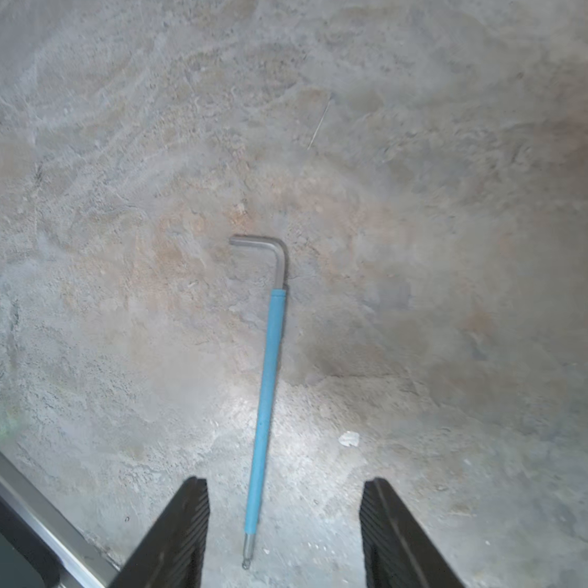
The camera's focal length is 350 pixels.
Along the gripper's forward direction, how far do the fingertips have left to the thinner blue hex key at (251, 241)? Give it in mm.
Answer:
Still 105 mm.
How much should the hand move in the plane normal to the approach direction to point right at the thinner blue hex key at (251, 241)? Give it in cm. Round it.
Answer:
It's 2 cm to the left and 3 cm up in the gripper's frame.
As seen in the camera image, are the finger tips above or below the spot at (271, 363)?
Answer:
In the camera image, the finger tips are below the spot at (271, 363).
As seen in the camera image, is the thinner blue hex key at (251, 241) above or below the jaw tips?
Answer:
The thinner blue hex key at (251, 241) appears above the jaw tips in the camera image.
